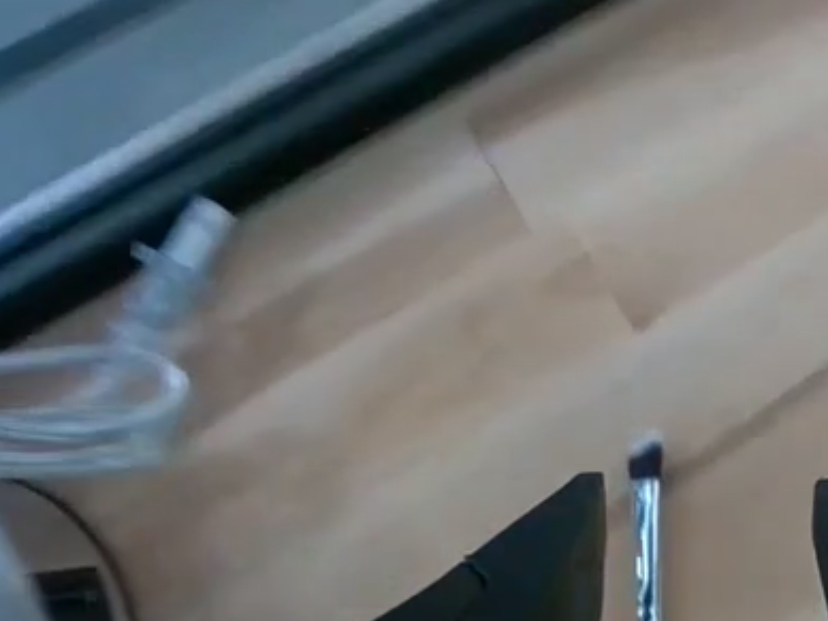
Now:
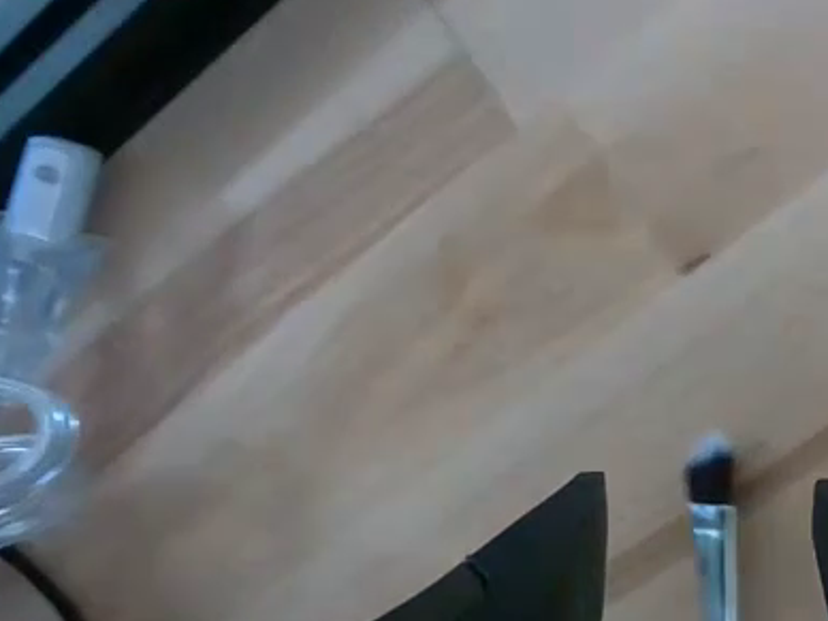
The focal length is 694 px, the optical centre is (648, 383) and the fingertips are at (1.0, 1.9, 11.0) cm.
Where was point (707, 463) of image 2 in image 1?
[645, 452]
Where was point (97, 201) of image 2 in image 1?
[222, 252]
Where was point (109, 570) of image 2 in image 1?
[156, 534]
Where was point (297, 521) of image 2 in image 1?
[327, 493]
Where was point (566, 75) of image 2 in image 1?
[571, 197]
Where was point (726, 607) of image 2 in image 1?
[654, 559]
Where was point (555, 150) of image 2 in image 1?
[556, 247]
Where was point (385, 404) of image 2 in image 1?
[408, 409]
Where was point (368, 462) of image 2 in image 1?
[390, 449]
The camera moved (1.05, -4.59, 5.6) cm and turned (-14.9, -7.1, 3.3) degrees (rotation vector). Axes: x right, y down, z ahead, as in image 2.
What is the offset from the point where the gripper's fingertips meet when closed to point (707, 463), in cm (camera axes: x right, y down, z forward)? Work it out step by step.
Match in image 1: (645, 452)
Lens distortion: small
With the camera's turn undone = (645, 452) rotated by (14.9, 7.1, -3.3) degrees = (731, 268)
Shift in y = 268 - 463 = -195 px
Pixels from centre = 268 - 383 = -115 px
Depth = (focal length × move down - pixels from centre × move ahead) / shift = (694 × (-4.59) - (-115) × 5.6) / (-195) = (-3185.46 - (-644)) / (-195) = -2541.46 / (-195) = 13.0 cm
Right of the camera = (x - centre x) × depth / focal length = (707 - 648) × 13.0 / 694 = 1.1 cm
Down from the camera = (y - centre y) × depth / focal length = (463 - 383) × 13.0 / 694 = 1.5 cm
Offset = (right, down, depth) - fingertips = (1.1, 1.5, 13.0) - (1.0, 1.9, 11.0) = (0.1, -0.4, 2.0) cm
Between the fingers? no
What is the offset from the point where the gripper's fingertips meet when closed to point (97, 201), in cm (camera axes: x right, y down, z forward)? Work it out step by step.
Match in image 1: (222, 252)
Lens distortion: small
With the camera's turn undone = (222, 252) rotated by (14.9, 7.1, -3.3) degrees = (293, 91)
Shift in x = 293 - 97 = 196 px
Pixels from centre = 293 - 648 = -355 px
Depth = (focal length × move right - pixels from centre × move ahead) / shift = (694 × 1.05 - (-355) × 5.6) / 196 = (728.7 - (-1988)) / 196 = 2716.7 / 196 = 13.9 cm
Right of the camera ≈ -11.2 cm
Down from the camera ≈ -3.7 cm
Offset = (right, down, depth) - fingertips = (-11.2, -3.7, 13.9) - (1.0, 1.9, 11.0) = (-12.2, -5.6, 2.9) cm
Between the fingers? no
